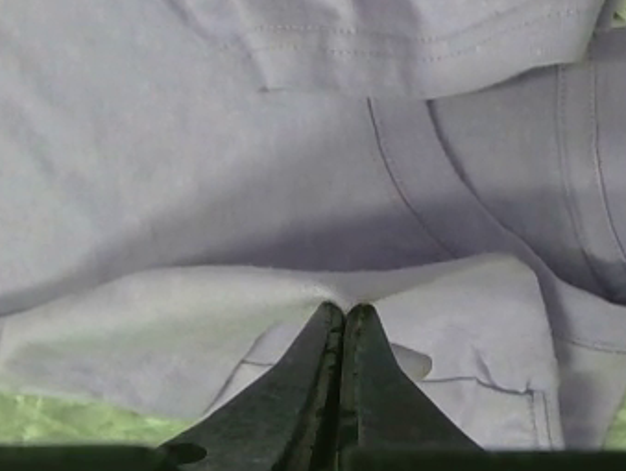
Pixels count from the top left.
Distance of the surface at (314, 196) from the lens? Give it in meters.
0.261 meters
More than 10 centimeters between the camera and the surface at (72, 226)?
yes
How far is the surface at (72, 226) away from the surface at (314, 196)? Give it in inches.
3.9 inches
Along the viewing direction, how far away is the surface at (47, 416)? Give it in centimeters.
33.8 centimeters
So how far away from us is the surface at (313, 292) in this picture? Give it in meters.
0.253 meters
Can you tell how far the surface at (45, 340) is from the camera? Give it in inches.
11.9 inches
